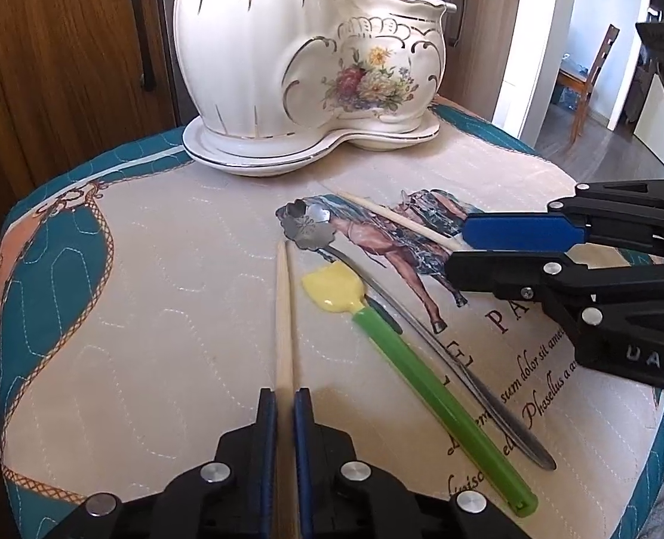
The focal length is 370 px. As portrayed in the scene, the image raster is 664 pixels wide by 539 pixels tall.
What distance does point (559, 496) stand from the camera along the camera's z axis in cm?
10.5

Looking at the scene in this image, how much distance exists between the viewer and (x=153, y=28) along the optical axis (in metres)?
0.305

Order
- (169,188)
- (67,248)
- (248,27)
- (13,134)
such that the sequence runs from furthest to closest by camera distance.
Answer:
1. (13,134)
2. (169,188)
3. (67,248)
4. (248,27)

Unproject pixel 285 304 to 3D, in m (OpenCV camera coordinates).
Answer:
(-0.020, 0.015, 0.156)

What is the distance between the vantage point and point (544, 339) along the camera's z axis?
6.21 inches

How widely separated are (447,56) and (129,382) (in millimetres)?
867

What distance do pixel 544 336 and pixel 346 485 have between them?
0.137 meters

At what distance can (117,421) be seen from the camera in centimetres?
10.9

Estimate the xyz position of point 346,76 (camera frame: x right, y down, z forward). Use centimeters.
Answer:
(1.1, -10.9, 18.7)

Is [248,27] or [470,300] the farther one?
[470,300]

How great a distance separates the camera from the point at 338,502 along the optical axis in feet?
0.221

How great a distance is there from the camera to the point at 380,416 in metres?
0.125

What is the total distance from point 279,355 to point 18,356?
0.397 ft

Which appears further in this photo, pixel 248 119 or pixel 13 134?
pixel 13 134

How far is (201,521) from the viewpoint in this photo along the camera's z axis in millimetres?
55

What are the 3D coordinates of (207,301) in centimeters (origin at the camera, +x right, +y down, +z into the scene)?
(-5.4, 1.3, 15.3)

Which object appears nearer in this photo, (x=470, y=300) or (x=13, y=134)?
(x=470, y=300)

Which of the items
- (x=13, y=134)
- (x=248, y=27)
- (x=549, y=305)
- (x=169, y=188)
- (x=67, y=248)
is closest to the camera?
(x=549, y=305)

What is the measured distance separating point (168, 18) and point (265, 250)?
33.8 centimetres

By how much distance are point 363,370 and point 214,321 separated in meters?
0.065

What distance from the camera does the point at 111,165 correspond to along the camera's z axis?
217mm

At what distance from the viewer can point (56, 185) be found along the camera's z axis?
0.203 m

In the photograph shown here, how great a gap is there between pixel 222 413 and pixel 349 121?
190 mm
